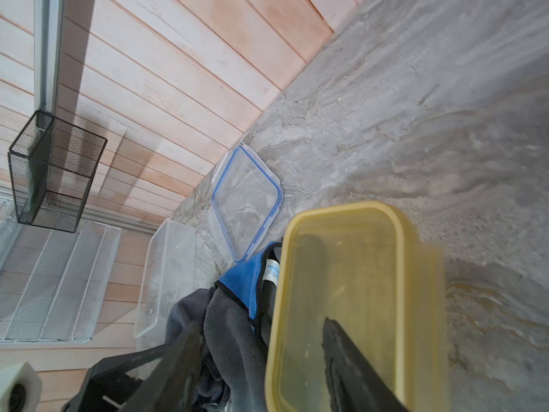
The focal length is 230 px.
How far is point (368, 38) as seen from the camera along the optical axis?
13.06 inches

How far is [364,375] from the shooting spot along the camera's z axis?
66mm

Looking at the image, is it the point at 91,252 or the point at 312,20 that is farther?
the point at 91,252

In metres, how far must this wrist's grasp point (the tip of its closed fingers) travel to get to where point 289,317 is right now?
0.14

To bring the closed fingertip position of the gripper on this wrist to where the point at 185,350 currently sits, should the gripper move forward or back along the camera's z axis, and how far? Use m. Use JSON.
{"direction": "back", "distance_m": 0.019}

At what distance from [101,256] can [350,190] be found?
0.83m

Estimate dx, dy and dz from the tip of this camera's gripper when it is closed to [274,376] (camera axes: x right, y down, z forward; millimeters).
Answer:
(3, 90, 109)

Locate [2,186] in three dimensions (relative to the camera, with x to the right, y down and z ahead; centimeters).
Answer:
(-82.4, -5.5, 65.6)

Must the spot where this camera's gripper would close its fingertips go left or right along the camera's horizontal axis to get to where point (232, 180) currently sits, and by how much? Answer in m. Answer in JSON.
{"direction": "left", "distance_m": 0.097}

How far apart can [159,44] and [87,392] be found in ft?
1.65

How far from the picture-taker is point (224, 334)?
327 mm

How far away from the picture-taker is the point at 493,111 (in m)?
0.20

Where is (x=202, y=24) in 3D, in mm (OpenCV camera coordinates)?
(-131, -306, 405)

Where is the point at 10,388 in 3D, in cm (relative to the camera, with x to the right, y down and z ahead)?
(-16.5, 10.7, 13.7)

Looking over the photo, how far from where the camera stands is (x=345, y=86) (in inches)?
13.40

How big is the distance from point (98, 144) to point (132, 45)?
23.1 centimetres

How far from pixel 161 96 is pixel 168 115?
0.05 m

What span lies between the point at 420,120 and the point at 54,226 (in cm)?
91.1

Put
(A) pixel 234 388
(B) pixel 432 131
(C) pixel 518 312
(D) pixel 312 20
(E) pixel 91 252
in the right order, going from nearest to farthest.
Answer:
(C) pixel 518 312
(B) pixel 432 131
(A) pixel 234 388
(D) pixel 312 20
(E) pixel 91 252

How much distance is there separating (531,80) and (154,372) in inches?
11.70

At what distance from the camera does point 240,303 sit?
1.094 ft

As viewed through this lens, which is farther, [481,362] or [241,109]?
[241,109]

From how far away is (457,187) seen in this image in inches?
8.08

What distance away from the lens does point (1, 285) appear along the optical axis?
582mm

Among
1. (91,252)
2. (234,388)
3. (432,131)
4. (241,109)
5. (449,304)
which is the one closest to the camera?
(449,304)

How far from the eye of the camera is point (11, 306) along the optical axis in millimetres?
582

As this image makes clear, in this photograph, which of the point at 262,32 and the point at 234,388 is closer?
the point at 234,388
